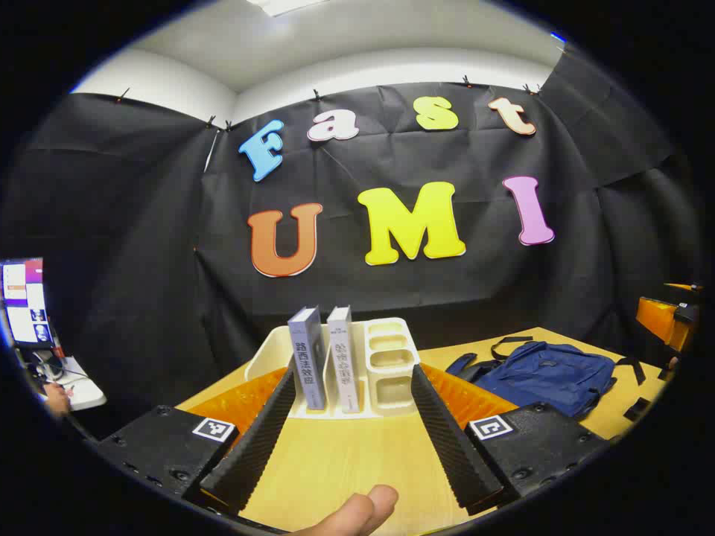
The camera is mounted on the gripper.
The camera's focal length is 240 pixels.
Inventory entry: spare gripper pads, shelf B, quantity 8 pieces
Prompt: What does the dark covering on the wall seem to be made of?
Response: It seems to be made of black fabric or a similar thin sheet.

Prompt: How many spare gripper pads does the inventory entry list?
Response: 8 pieces

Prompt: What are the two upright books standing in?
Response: They are standing in a white holder on the table.

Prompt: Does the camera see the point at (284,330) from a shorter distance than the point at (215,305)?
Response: Yes.

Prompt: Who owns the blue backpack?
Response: The photo can't tell us that.

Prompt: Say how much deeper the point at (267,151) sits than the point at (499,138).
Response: 16.4 cm.

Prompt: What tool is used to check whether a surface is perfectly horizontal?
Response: A spirit level

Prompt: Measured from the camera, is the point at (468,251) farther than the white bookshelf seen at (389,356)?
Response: Yes.

